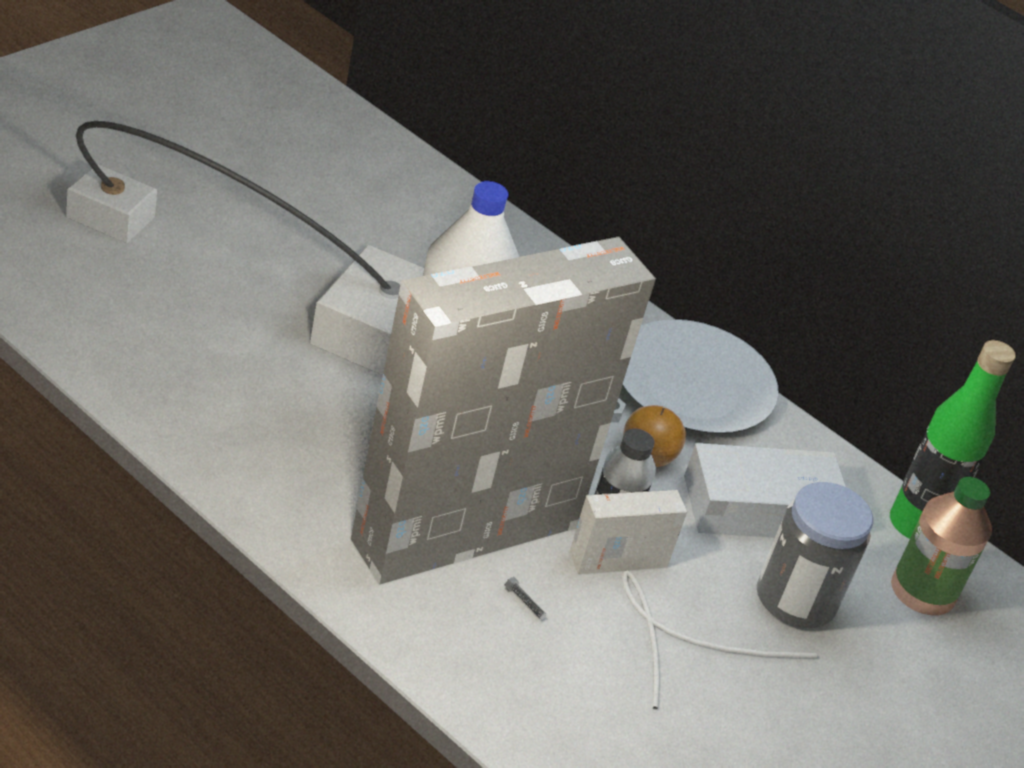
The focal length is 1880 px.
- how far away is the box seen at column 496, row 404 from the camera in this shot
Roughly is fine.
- 1.6 m
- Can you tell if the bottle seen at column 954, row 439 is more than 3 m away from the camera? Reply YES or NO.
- NO
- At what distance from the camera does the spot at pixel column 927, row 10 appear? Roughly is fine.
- 2.1 m
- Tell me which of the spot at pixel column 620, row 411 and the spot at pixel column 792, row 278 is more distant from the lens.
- The spot at pixel column 792, row 278
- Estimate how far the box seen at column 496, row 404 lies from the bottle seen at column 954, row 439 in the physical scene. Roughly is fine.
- 0.5 m
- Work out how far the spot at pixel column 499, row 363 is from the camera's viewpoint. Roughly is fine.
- 1.6 m
